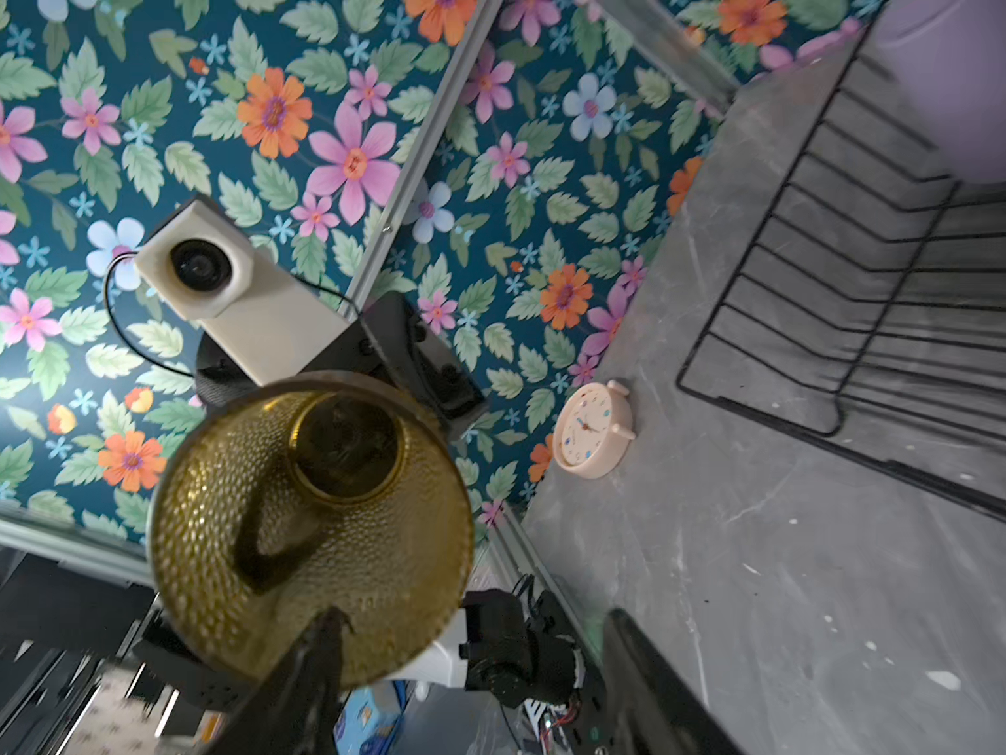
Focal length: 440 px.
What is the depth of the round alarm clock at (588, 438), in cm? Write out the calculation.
Real size ≈ 13.4 cm
Edge pixels: (567, 470), (623, 386)
Size in the image = sqrt((623 - 567)^2 + (470 - 386)^2) = 101 px
Distance = focal length * real size / size in the image = 440 * 13.4 / 101 = 58.4 cm
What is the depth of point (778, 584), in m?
0.359
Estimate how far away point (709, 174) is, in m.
0.656
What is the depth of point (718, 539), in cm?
41.8
